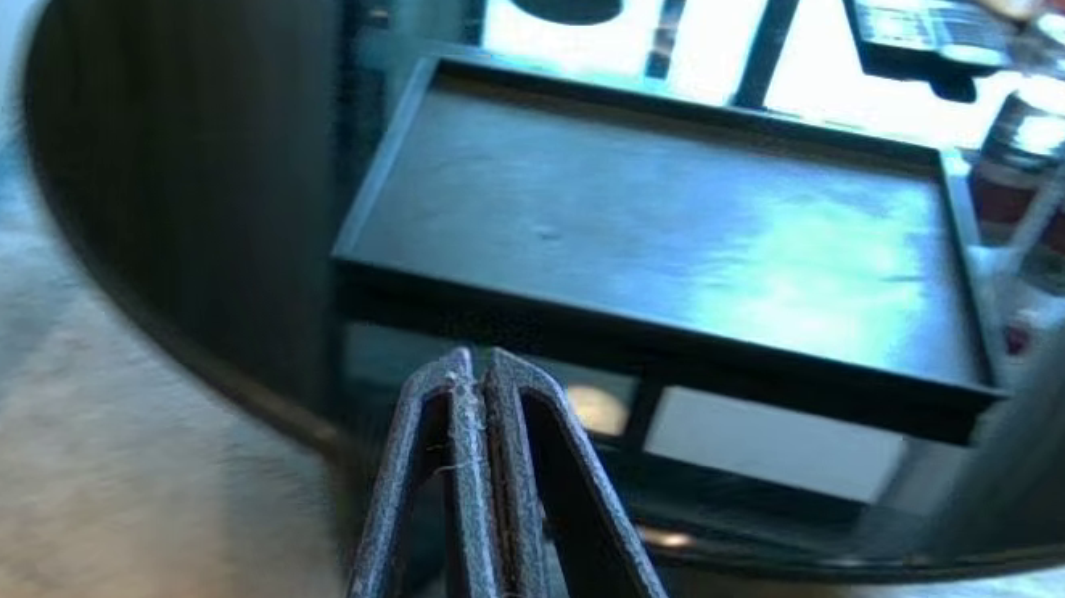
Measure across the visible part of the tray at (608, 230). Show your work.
Actual size ~ 36.4 cm
Edge pixels: (364, 183), (977, 303)
Size in pixels = sqrt((977 - 364)**2 + (303 - 183)**2) = 625 px
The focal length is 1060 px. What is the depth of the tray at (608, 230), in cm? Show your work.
Distance from the camera = focal length * actual size / size in pixels = 1060 * 36.4 / 625 = 61.7 cm
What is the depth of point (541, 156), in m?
0.682
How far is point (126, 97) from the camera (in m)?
0.712
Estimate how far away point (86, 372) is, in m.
1.158
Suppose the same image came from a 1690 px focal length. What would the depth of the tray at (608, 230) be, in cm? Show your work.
Distance from the camera = focal length * actual size / size in pixels = 1690 * 36.4 / 625 = 98.4 cm
